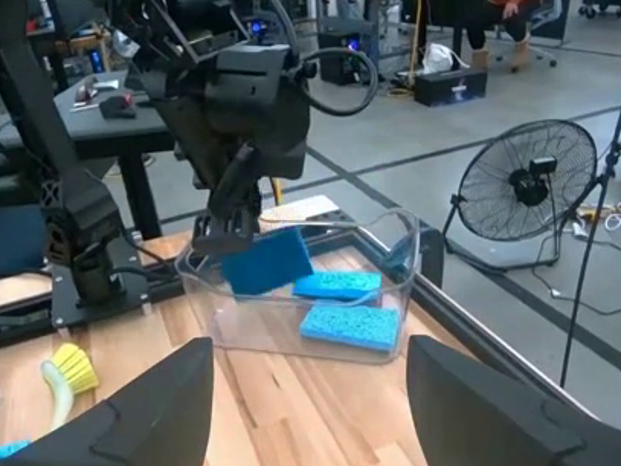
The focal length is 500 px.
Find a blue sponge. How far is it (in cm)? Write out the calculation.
Pixel: (365, 327)
Endpoints: (304, 321), (398, 331)
Span in the image = sqrt((398 - 304)^2 + (331 - 321)^2) = 95 px
Physical span: about 10.3 cm
Depth = focal length * physical span / span in the image = 500 * 10.3 / 95 = 54.2 cm
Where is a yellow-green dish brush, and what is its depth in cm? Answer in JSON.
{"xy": [66, 370], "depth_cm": 52.8}
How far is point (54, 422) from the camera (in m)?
0.502
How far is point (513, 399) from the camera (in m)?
0.074
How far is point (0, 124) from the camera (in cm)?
119.1
